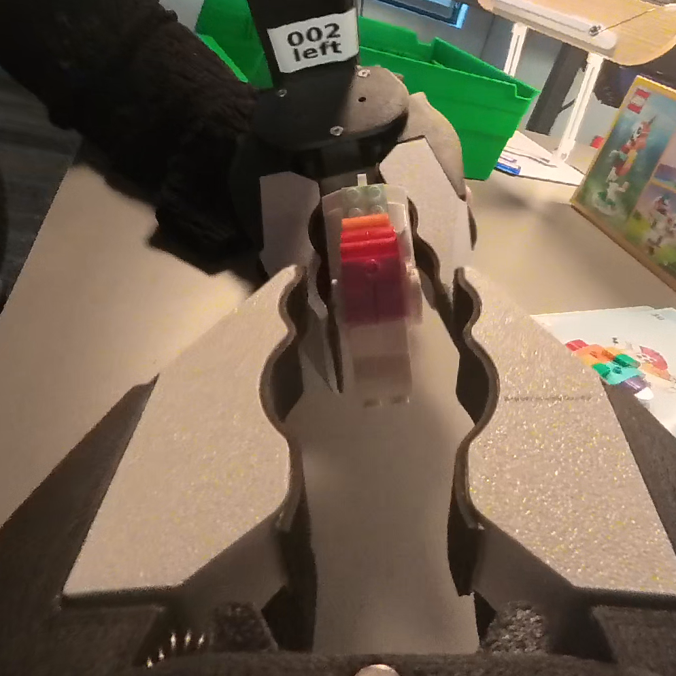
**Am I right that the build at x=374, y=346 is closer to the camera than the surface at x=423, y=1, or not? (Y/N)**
Y

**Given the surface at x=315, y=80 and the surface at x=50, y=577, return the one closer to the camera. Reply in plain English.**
The surface at x=50, y=577 is nearer the lens.

